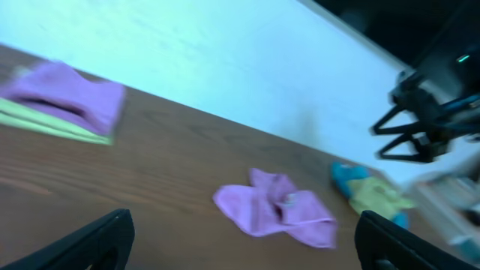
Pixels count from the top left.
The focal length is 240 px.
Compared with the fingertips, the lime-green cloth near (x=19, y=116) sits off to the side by 31.5 centimeters to the left.
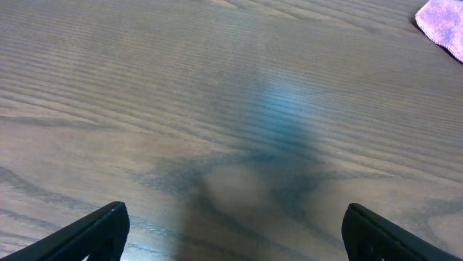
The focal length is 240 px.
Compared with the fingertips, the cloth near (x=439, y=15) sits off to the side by 26.3 centimeters to the right.
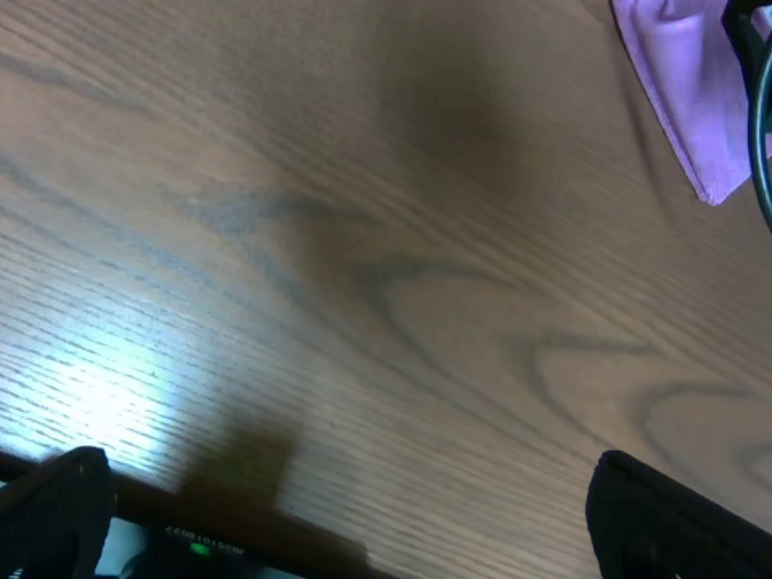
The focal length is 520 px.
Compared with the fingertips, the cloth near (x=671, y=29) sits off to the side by 21.2 centimeters to the right.
